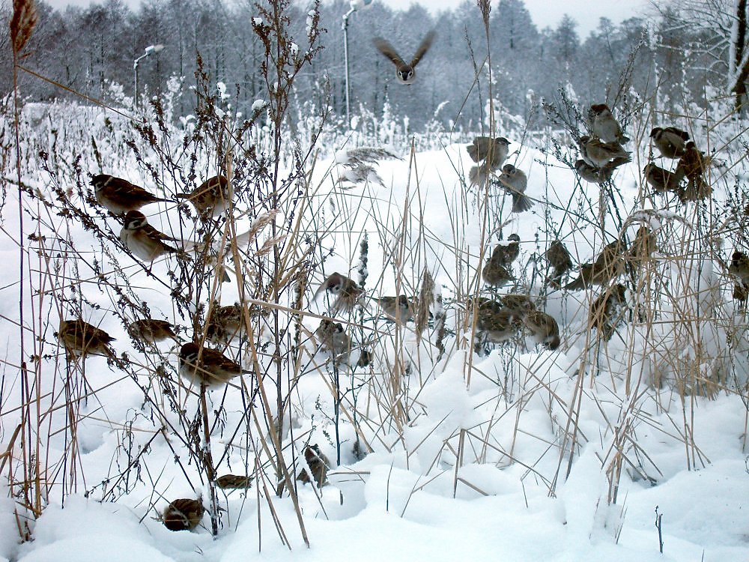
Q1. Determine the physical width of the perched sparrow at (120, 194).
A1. 0.2ft

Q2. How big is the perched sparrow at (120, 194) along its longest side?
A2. 0.4ft

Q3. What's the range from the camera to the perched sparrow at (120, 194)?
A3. 4.5ft

